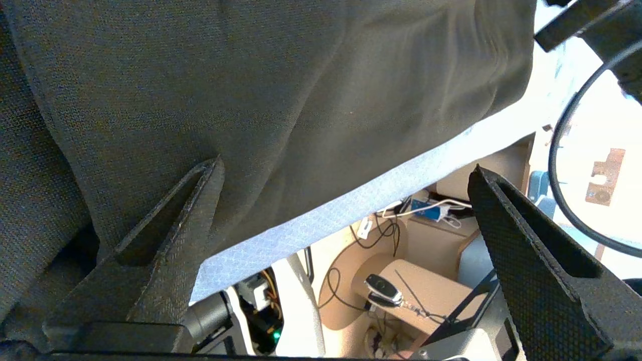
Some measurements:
lens-to-spot at (353, 243) distance: 123 centimeters
lens-to-spot at (115, 147) distance: 11 centimeters
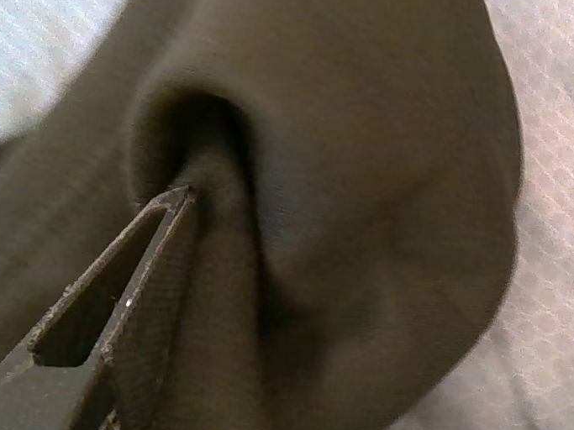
lens-to-spot at (554, 201) distance: 18 centimeters
lens-to-spot at (549, 346) distance: 17 centimeters
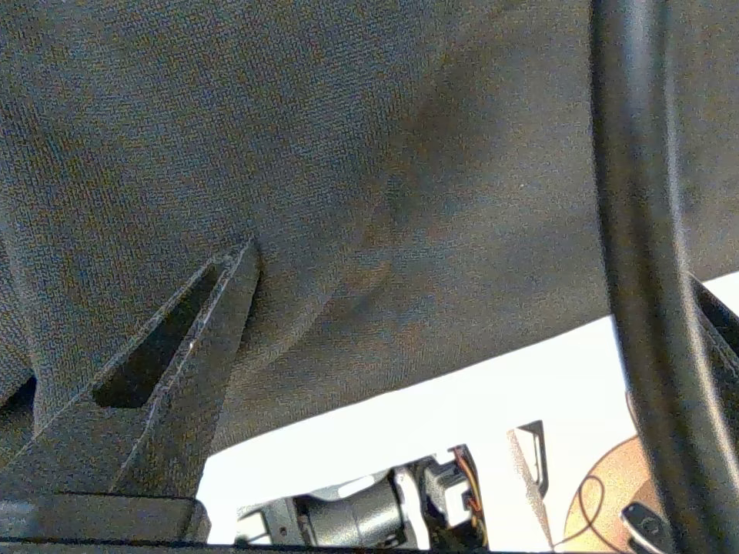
lens-to-spot at (403, 154) distance: 14 centimeters
lens-to-spot at (717, 135) distance: 18 centimeters
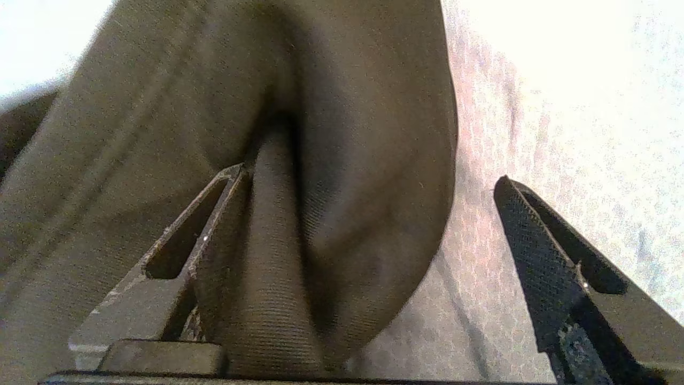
lens-to-spot at (457, 351) distance: 14 centimeters
lens-to-spot at (472, 310) distance: 15 centimeters
